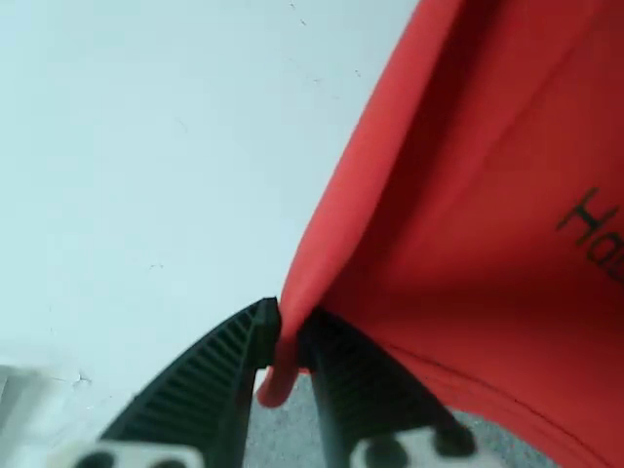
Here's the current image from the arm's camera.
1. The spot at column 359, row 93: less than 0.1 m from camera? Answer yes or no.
No.
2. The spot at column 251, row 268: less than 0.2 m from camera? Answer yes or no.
No.
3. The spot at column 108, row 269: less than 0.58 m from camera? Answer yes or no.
Yes.
